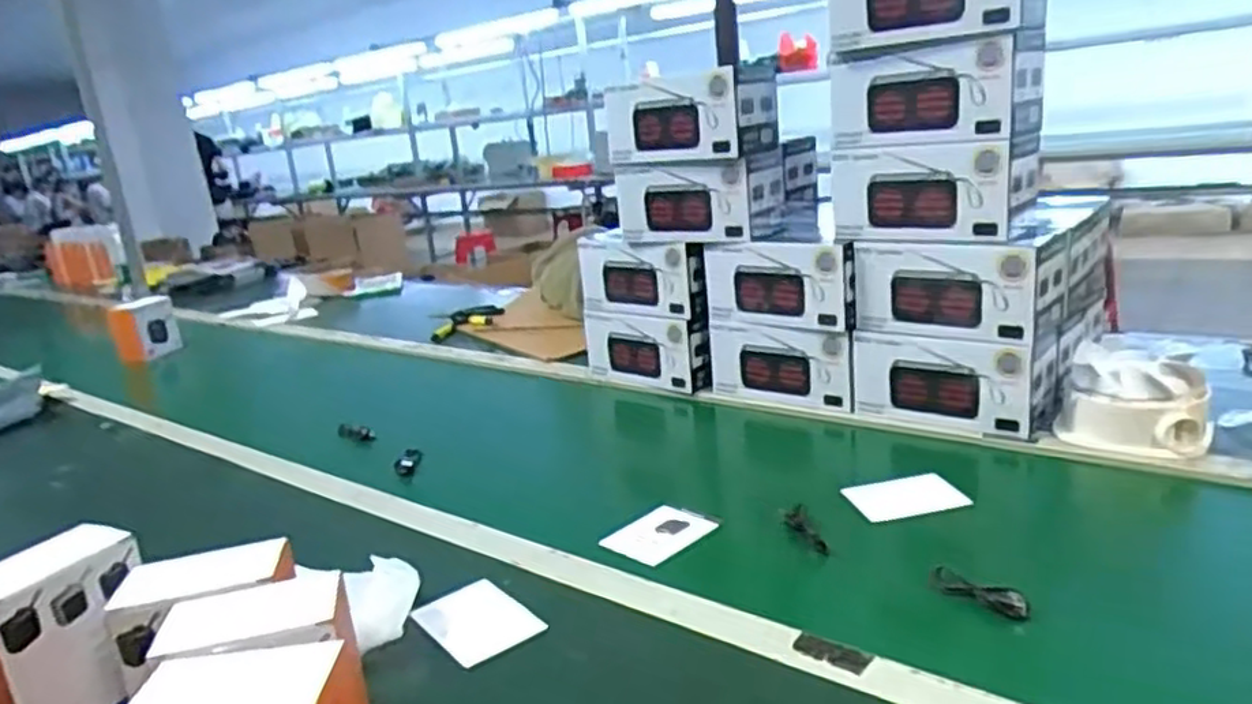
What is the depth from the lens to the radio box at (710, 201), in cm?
107.5
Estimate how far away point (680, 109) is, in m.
0.996
